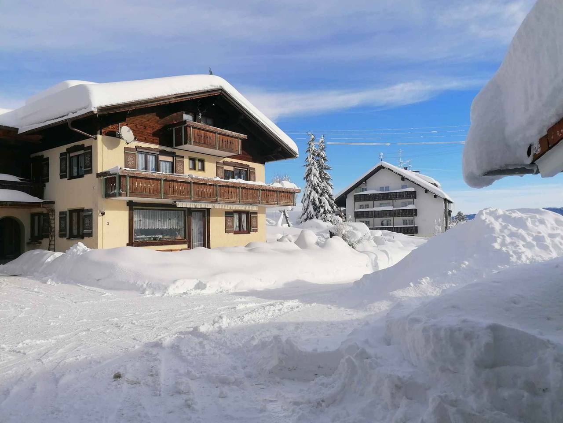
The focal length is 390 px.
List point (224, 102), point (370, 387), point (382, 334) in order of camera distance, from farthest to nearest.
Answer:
point (224, 102)
point (382, 334)
point (370, 387)

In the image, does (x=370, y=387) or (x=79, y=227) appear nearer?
(x=370, y=387)

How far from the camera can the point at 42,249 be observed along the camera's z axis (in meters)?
19.0

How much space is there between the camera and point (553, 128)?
9.93ft

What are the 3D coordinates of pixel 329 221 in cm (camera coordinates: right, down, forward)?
(568, 117, 4634)

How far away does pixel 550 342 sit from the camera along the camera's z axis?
12.0 ft

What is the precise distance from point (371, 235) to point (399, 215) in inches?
828

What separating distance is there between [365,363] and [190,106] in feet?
66.1

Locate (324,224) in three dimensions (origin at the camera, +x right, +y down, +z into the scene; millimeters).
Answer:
(4751, 1437, 43562)

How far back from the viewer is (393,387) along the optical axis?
157 inches

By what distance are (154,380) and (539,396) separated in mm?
4311

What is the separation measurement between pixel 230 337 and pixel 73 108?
1505 cm

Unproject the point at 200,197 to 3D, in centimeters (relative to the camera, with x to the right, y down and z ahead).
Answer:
(-410, -70, 1995)

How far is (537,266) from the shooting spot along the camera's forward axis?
6.41 metres

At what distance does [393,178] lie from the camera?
50.8 meters

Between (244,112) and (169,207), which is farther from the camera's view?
(244,112)

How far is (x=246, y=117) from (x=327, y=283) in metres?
12.9

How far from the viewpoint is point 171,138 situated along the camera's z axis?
2089 cm

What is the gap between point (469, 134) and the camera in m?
3.91

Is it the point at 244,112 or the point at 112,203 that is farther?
the point at 244,112

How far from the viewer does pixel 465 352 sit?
3.84 meters

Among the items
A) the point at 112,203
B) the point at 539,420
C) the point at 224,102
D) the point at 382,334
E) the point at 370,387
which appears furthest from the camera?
the point at 224,102

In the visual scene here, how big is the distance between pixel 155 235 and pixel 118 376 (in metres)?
15.0
